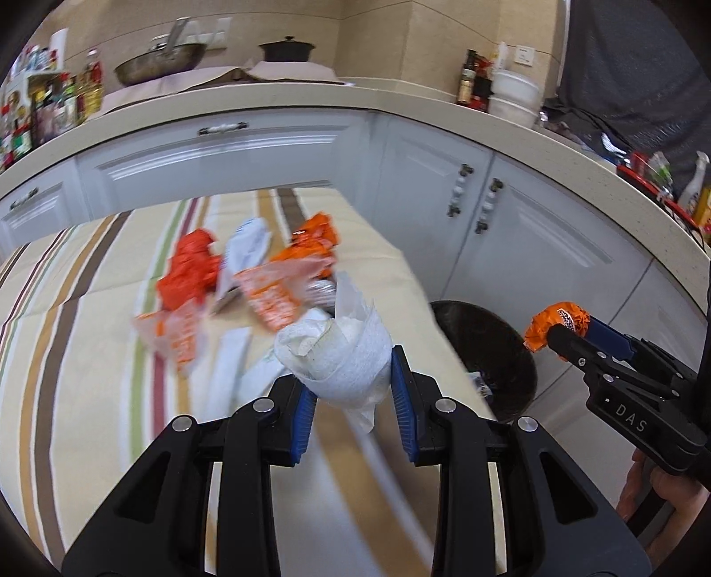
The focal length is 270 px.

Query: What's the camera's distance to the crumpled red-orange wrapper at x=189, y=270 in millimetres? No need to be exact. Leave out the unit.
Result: 192
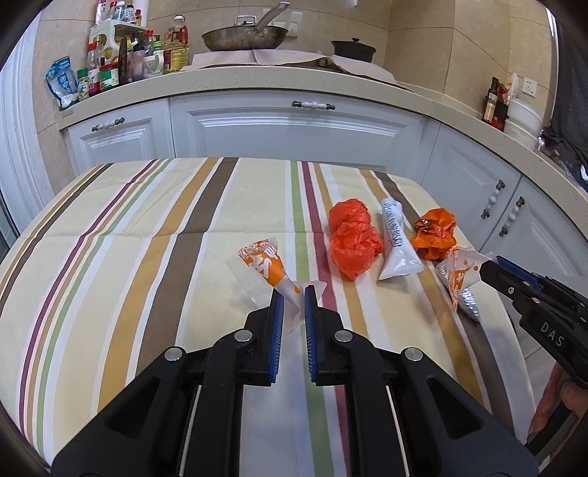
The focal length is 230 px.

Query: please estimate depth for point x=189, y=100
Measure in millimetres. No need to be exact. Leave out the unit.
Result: 466
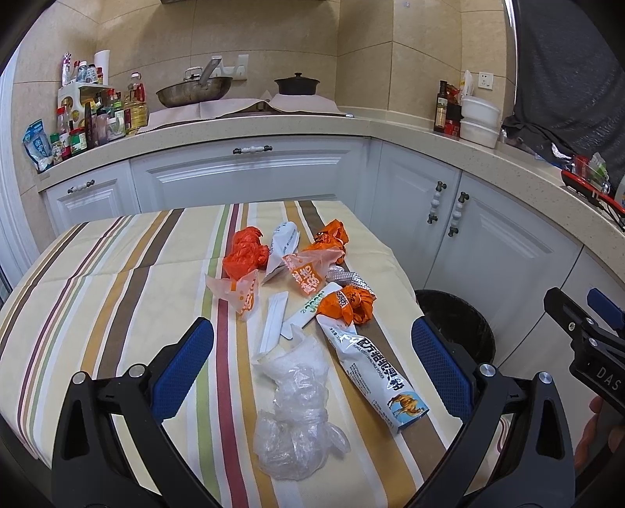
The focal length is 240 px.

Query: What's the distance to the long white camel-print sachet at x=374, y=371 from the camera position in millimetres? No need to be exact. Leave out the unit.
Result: 173
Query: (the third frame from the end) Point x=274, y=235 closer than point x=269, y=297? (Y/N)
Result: N
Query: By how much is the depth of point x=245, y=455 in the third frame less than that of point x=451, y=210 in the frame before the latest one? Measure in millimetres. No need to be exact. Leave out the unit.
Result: 454
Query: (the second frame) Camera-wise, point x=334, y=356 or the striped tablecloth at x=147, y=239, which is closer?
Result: point x=334, y=356
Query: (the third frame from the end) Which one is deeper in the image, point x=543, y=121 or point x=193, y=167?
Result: point x=543, y=121
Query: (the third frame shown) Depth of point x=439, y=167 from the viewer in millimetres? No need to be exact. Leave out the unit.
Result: 535
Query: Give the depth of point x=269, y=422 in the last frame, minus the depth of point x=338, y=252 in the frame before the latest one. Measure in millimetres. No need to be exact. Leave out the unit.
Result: -58
